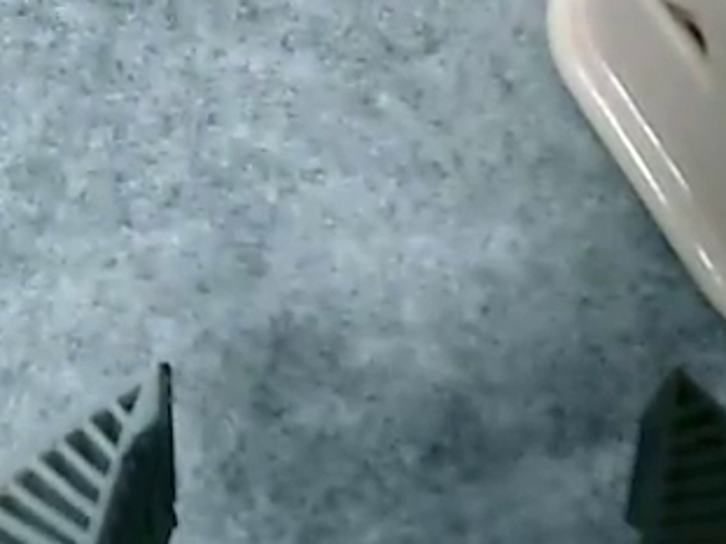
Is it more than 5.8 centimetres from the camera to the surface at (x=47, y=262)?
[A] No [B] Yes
B

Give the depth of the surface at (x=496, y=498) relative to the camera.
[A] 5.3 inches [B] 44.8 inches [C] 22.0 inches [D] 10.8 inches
A

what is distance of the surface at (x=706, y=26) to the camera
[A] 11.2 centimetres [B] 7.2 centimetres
A

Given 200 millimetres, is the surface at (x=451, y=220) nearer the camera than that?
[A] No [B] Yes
B

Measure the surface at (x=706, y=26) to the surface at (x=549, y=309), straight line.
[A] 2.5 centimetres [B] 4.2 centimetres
B

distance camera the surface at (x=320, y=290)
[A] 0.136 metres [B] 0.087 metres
A

